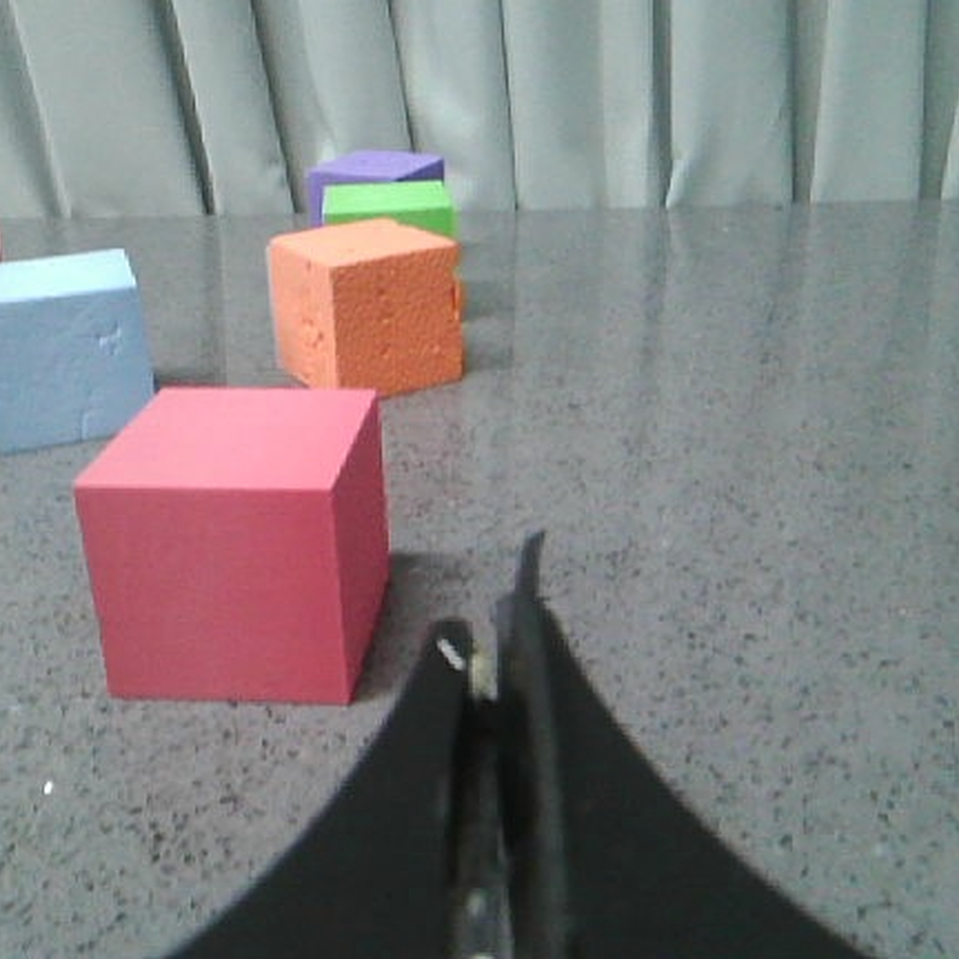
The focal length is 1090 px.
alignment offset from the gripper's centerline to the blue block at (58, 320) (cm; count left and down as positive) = +15.9, +4.4
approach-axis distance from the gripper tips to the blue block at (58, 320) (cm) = 29.3
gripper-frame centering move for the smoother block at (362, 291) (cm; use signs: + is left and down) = +4.9, +4.1
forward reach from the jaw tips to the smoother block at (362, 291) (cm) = 32.3
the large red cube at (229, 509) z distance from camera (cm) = 25.3
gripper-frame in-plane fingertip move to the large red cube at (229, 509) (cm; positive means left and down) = +6.0, +4.2
